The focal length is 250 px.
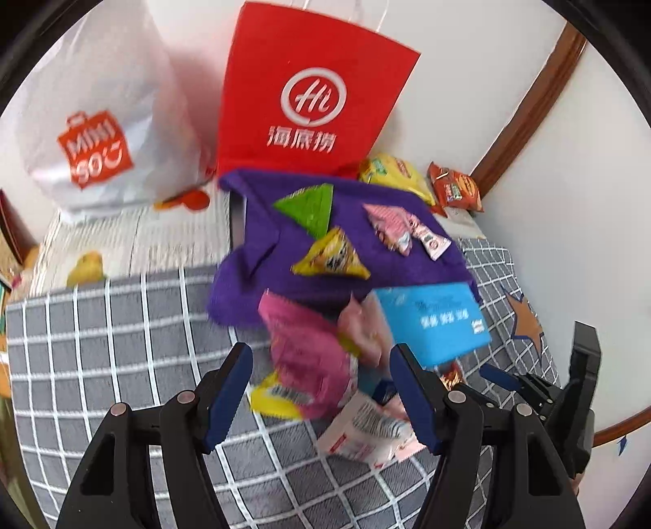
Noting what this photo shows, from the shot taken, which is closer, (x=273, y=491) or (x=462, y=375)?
(x=273, y=491)

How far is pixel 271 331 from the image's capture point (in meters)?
0.192

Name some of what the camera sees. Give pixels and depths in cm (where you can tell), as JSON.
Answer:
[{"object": "white-and-red packet", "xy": [366, 431], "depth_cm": 17.6}, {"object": "yellow triangular packet", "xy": [332, 256], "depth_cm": 26.0}, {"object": "white plastic bag", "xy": [94, 134]}, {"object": "red paper bag", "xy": [313, 94], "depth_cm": 24.8}, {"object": "pink packet", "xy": [309, 358], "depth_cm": 17.6}, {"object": "green packet", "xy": [309, 210], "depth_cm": 29.9}]

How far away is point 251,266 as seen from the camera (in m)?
0.254

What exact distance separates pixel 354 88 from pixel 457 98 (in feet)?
1.079

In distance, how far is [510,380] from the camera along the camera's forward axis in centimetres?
21.0

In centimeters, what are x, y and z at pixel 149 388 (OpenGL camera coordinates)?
(-14.9, -9.2, -16.6)

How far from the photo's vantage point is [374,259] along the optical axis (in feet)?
1.084

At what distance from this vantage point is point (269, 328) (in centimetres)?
19.4

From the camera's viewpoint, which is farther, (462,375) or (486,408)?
(462,375)

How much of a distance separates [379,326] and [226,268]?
0.486 ft

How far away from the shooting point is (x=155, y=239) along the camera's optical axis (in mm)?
249

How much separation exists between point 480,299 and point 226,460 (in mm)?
415

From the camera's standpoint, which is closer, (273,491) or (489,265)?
(273,491)

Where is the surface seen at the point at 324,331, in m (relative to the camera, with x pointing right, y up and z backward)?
(0.003, -0.039, -0.198)

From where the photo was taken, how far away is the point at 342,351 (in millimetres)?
186

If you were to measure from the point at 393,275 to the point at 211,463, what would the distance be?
298 millimetres

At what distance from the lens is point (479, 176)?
0.587 meters
